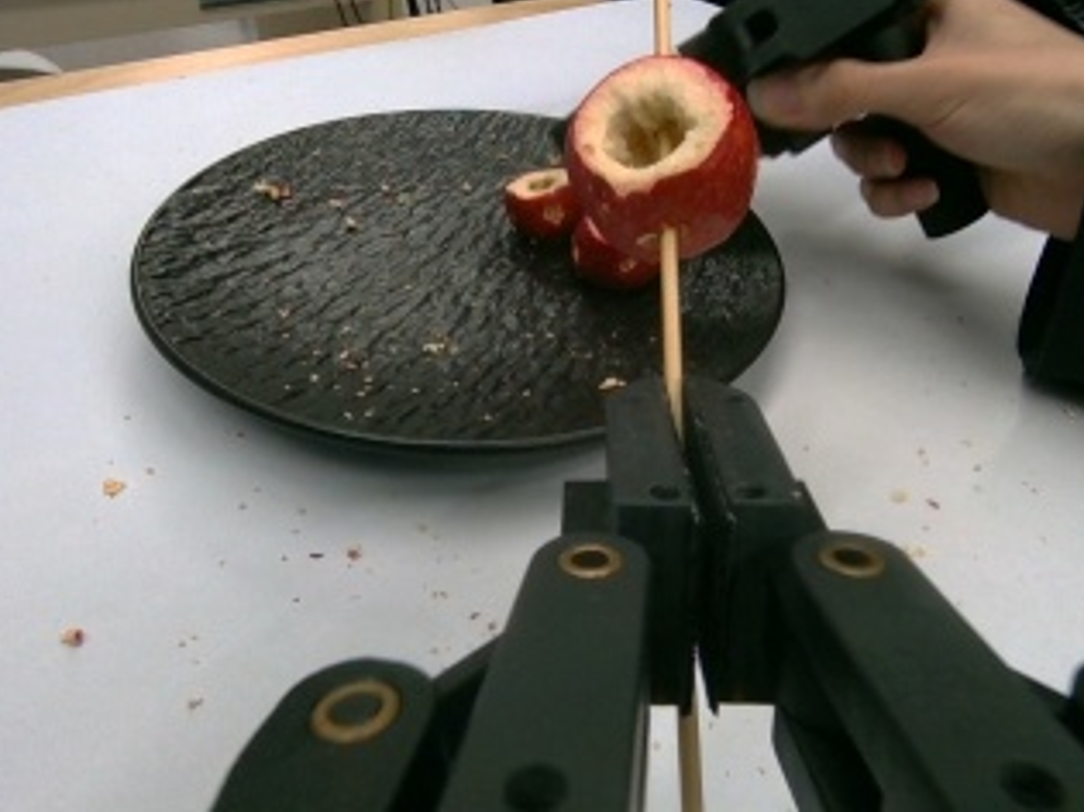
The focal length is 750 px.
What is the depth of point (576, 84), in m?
0.428
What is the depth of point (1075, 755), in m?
0.048
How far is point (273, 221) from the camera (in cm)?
26.1
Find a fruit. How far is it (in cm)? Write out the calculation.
Location: (662, 132)
Edge pixels: (595, 89), (734, 228)
Size in pixels = √((734 − 595)² + (228 − 89)²) = 197 px
Real size ≈ 2.9 cm
Depth = focal length × real size / size in pixels = 750 × 2.9 / 197 = 11.0 cm
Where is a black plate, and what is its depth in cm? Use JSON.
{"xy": [356, 304], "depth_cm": 23.6}
